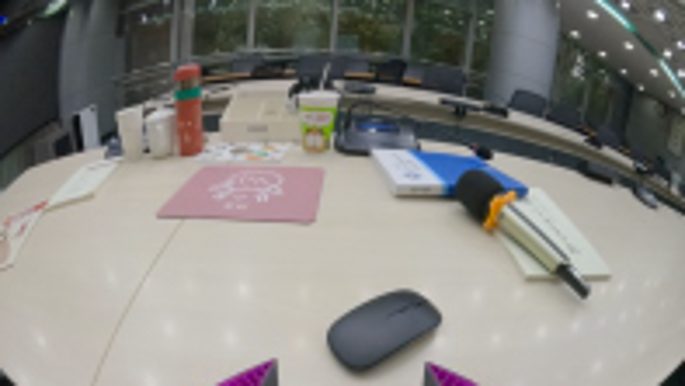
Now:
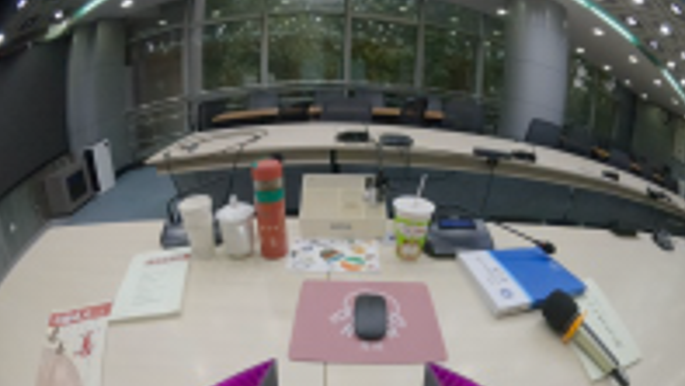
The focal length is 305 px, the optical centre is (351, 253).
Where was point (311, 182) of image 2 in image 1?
[239, 96]
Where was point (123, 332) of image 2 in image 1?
[51, 215]
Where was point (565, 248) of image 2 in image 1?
[515, 169]
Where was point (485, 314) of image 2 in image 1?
[384, 195]
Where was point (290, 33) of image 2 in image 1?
[283, 6]
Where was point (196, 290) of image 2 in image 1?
[114, 180]
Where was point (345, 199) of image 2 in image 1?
[268, 107]
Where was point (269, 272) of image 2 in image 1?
[179, 164]
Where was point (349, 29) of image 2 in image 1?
[337, 0]
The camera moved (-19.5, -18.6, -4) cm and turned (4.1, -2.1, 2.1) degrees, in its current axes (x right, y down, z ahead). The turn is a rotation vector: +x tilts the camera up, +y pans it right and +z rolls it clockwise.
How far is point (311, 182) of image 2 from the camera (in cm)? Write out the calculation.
In image 1: (239, 96)
Lens distortion: too large to triangulate
Depth by eye ≈ 82.8 cm
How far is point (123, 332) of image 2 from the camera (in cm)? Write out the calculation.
In image 1: (51, 215)
Lens distortion: too large to triangulate
Depth by eye ≈ 45.7 cm
